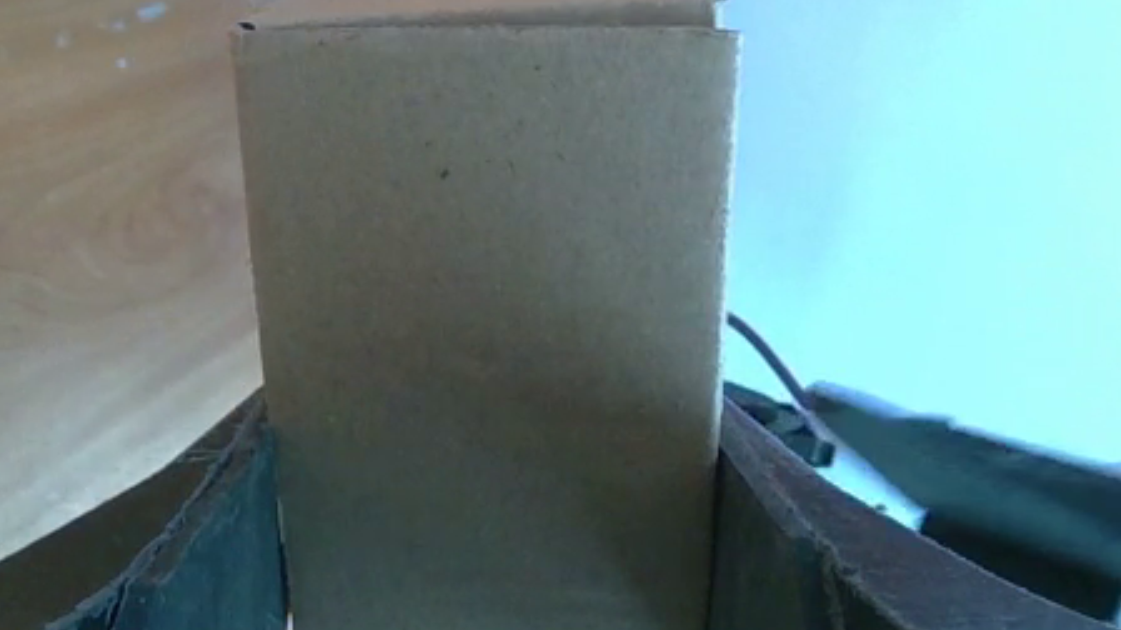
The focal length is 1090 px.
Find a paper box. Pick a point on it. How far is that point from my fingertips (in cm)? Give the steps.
Where the fingertips would meet: pixel (494, 405), depth ≈ 14.9 cm
Paper box: pixel (481, 93), depth ≈ 10.6 cm
Ahead = object depth - fingertip depth = 10.6 - 14.9 = -4.3 cm
Right of the fingertips ≈ -0.1 cm
Down from the fingertips ≈ -3.5 cm
Total distance = √(ahead² + right² + down²) = √((-4.3)² + (-0.1)² + (-3.5)²) = 5.5 cm
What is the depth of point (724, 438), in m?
0.12
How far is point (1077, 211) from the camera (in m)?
0.76
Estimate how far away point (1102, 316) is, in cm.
77.4
